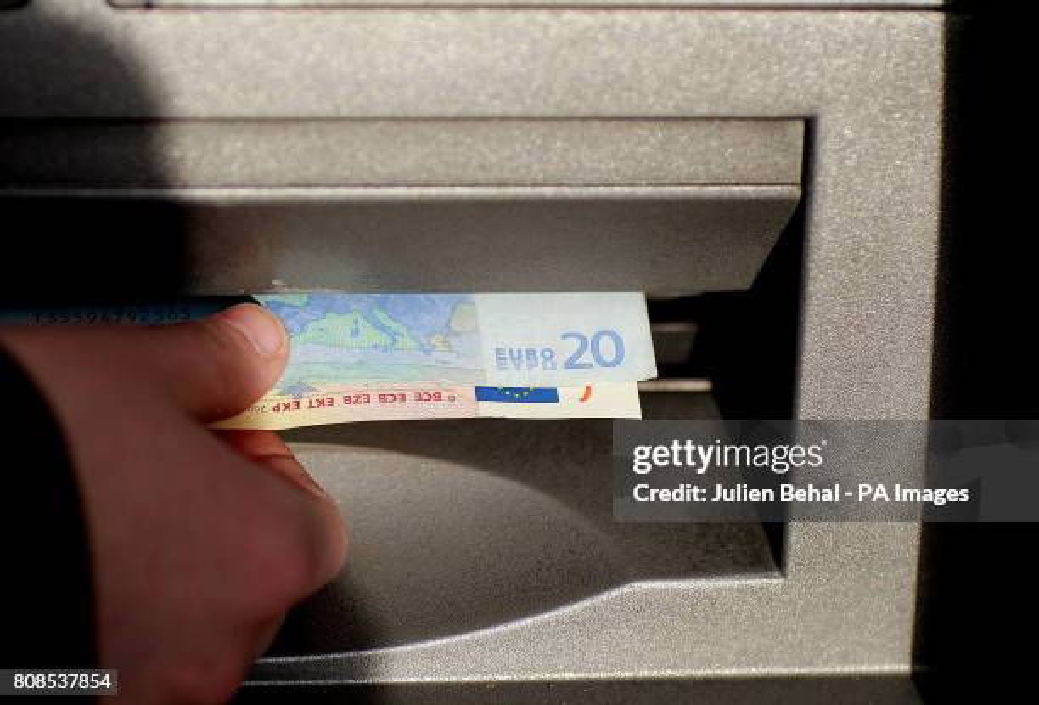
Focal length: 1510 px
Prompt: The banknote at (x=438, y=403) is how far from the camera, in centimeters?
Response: Somewhere near 30.3 cm.

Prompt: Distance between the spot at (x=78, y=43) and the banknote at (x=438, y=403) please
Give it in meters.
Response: About 0.097 m.

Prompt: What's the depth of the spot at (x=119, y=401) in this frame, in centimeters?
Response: I'd say 23.9 cm.

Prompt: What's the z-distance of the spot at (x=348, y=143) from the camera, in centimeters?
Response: Roughly 26.7 cm from the viewpoint.

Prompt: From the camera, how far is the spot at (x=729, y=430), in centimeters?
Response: It's about 31.4 cm away.

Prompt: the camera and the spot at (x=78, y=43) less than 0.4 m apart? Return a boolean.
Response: true

